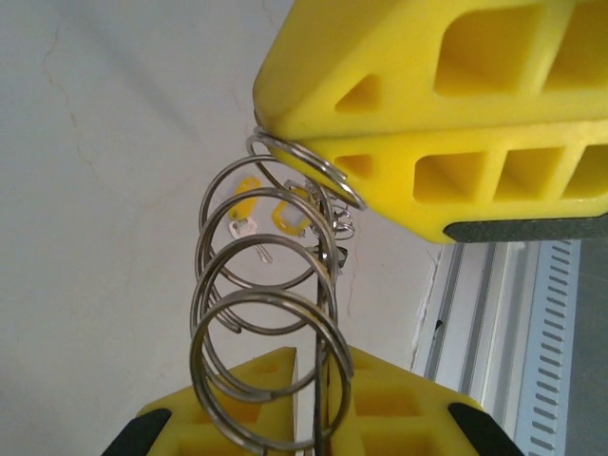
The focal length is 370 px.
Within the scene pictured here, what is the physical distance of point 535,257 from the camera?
1.168ft

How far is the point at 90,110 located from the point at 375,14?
430mm

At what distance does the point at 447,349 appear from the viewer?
31.6cm

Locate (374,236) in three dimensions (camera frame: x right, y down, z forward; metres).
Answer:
(0.066, 0.008, 0.353)

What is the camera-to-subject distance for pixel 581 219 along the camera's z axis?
6.1cm

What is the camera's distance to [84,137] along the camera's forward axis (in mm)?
375

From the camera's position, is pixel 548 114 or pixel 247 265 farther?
pixel 247 265

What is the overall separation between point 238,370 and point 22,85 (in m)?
0.466

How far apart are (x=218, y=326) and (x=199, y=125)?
0.209m

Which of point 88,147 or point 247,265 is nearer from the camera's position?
point 247,265

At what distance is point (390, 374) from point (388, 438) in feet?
0.053

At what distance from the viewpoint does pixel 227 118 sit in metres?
0.397

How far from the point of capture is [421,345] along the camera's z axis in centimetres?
31.6

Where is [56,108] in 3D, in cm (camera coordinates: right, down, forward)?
(-26.0, -12.4, 38.7)

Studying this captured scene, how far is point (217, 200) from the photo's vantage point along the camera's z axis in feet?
1.170

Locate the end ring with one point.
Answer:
(308, 161)

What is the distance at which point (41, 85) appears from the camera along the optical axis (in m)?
0.397

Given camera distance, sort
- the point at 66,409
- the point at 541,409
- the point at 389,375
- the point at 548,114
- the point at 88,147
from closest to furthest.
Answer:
the point at 548,114 < the point at 389,375 < the point at 66,409 < the point at 541,409 < the point at 88,147
